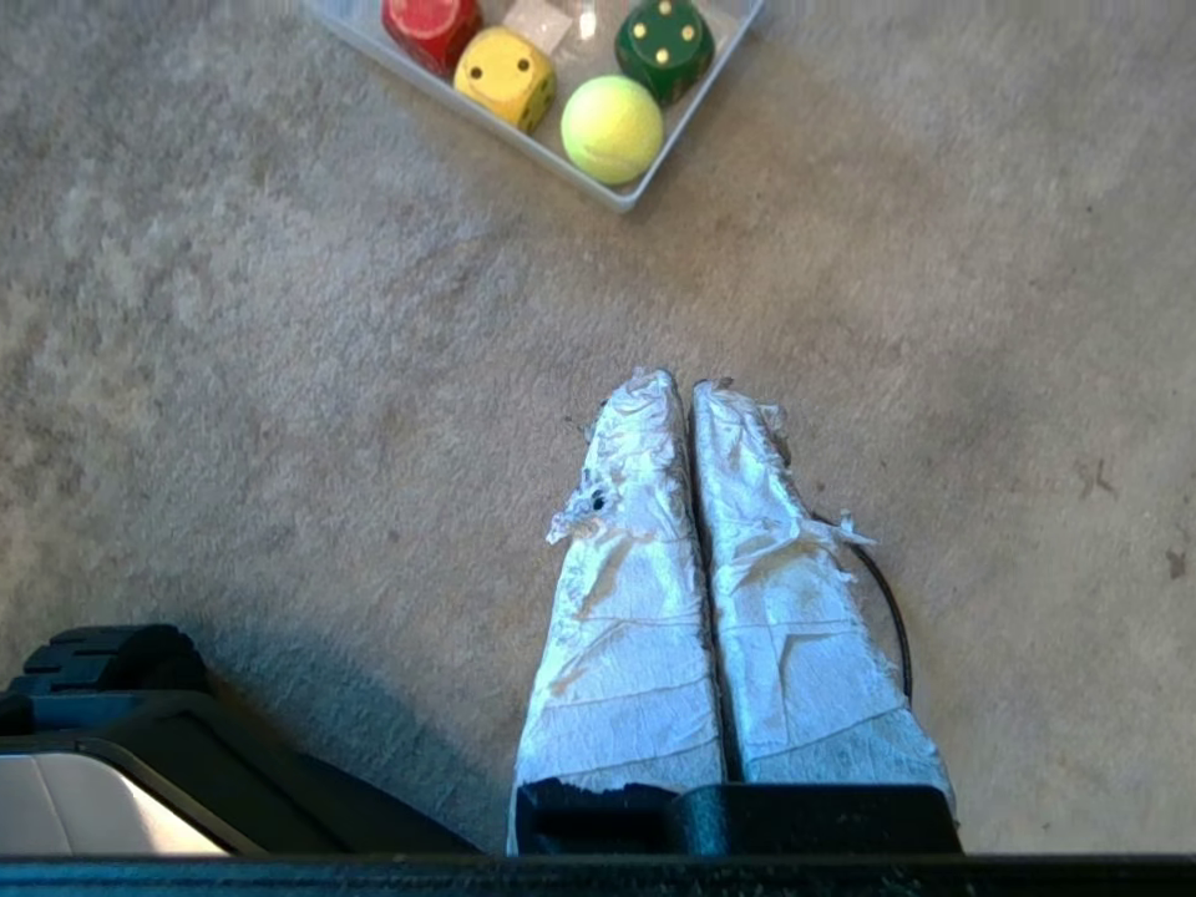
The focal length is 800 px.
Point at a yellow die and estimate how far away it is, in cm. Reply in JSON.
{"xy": [505, 77], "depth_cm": 50.0}
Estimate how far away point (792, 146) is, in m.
0.551
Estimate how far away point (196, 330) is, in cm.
55.9
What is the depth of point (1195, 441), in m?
0.557
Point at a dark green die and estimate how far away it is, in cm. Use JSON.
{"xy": [663, 46], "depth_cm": 49.7}
